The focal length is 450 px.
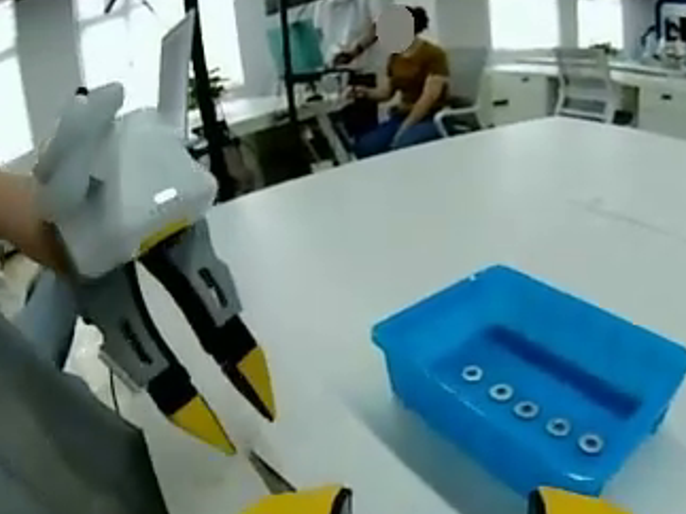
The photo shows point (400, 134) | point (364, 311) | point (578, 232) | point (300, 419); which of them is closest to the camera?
point (300, 419)

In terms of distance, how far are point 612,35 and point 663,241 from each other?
22.934ft

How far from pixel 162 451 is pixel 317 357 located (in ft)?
0.465

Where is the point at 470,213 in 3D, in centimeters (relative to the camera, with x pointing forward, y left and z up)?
(55.9, -16.3, 5.7)

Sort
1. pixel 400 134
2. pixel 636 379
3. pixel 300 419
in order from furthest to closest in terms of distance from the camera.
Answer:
1. pixel 400 134
2. pixel 300 419
3. pixel 636 379

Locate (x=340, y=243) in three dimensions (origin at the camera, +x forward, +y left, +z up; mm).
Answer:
(540, 3, 16)

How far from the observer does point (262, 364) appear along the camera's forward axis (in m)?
0.263

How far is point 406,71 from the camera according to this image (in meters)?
2.162

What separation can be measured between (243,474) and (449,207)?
0.443 meters

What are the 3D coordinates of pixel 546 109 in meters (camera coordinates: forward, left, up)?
(2.872, -1.431, 1.095)

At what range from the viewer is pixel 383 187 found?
27.84 inches

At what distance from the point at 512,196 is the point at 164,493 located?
557 mm

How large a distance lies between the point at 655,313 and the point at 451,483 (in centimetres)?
23.8

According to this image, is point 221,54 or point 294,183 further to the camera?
point 221,54

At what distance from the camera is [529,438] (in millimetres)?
232

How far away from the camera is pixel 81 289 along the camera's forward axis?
201 mm

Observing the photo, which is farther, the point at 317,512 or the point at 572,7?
the point at 572,7

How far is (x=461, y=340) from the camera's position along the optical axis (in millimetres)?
318

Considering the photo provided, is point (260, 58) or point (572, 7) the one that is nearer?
point (260, 58)

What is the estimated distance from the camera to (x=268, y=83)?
4267 mm

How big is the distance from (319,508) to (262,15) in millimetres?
4717

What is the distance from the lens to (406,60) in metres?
2.143

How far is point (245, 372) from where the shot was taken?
9.95 inches
